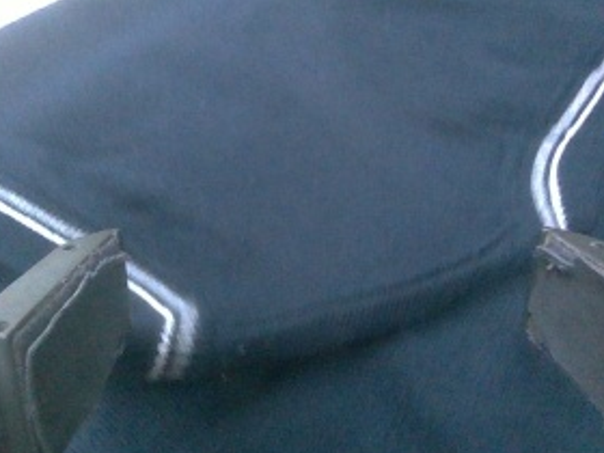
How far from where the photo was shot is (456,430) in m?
0.133

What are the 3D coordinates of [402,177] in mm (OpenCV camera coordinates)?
(38, -19, 181)

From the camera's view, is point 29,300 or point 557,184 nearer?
point 29,300

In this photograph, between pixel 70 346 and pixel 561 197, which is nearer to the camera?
pixel 70 346

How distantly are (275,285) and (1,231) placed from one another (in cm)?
9.4

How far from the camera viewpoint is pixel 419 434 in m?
0.132

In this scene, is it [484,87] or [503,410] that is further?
[484,87]

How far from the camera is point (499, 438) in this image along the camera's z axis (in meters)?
0.132

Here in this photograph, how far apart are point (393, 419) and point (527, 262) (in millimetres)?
70

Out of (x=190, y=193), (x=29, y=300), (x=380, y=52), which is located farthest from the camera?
(x=380, y=52)

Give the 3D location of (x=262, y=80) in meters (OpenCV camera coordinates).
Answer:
(-0.018, -0.064, 0.206)

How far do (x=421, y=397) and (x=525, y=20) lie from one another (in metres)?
0.191

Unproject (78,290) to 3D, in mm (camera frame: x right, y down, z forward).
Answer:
(-39, 11, 79)

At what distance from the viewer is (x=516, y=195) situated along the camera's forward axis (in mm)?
175

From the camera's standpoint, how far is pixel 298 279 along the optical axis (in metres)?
0.155

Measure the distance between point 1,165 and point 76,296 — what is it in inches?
4.90

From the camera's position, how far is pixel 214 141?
0.610ft

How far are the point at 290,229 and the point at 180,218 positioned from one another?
0.040m

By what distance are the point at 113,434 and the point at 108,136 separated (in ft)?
0.379

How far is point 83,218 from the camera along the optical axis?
161mm

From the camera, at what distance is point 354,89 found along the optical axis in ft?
0.674

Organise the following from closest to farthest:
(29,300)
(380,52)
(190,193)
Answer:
(29,300) → (190,193) → (380,52)

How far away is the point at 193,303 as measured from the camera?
5.75 inches
